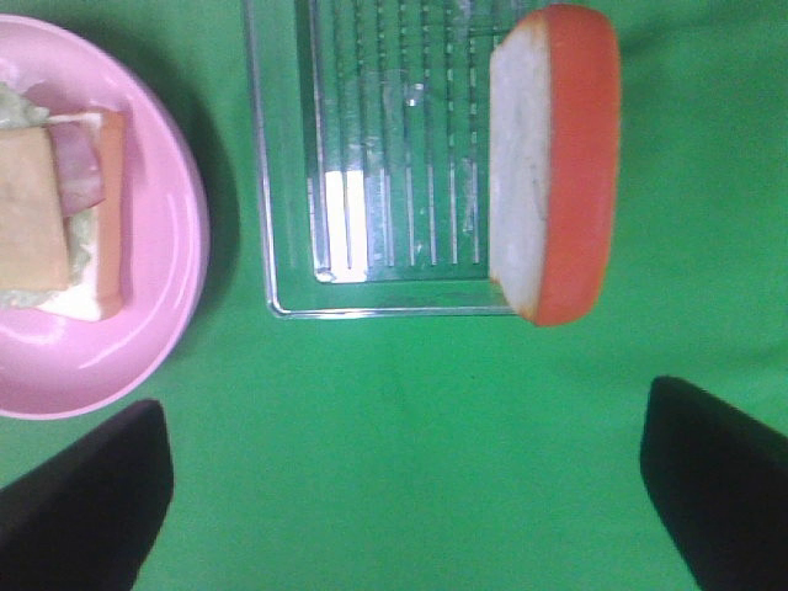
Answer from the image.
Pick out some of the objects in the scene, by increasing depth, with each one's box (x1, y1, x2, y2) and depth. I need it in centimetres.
1. sandwich: [489, 4, 621, 325]; 16.5 cm
2. sandwich: [0, 82, 124, 321]; 30.7 cm
3. clear plastic tray: [246, 0, 545, 318]; 30.9 cm
4. pink plate: [0, 15, 208, 419]; 35.7 cm

